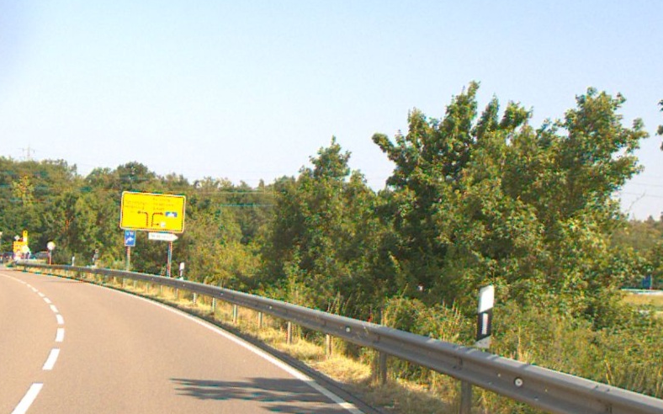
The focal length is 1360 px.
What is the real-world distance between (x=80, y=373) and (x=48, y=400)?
3.46 metres

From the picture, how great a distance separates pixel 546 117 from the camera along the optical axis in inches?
1019

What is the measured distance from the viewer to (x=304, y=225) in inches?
1906

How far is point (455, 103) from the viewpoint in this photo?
31.5 m

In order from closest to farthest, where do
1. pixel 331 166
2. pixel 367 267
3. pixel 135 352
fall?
pixel 135 352, pixel 367 267, pixel 331 166

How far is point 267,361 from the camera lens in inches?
772

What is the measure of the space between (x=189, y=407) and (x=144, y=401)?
652 millimetres

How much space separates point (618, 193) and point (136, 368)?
10.3 meters

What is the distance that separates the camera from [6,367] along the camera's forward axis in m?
17.9

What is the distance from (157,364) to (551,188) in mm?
9282

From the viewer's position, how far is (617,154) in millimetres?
25328

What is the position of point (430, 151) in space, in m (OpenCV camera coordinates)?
(2.29, -1.24, 32.58)

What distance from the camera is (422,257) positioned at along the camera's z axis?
100 feet

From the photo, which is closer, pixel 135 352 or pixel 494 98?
pixel 135 352

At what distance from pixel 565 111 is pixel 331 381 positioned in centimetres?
980

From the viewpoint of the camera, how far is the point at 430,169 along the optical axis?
32.0m

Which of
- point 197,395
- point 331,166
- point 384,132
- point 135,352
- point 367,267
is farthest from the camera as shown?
point 331,166

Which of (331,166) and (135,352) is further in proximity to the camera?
(331,166)

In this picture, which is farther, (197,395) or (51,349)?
(51,349)

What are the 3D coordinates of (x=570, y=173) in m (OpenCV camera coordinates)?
(4.24, -0.55, 25.03)

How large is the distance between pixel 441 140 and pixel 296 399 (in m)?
17.1

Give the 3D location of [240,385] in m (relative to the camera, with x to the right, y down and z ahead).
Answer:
(-1.09, 2.03, 16.13)

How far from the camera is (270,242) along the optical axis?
169ft
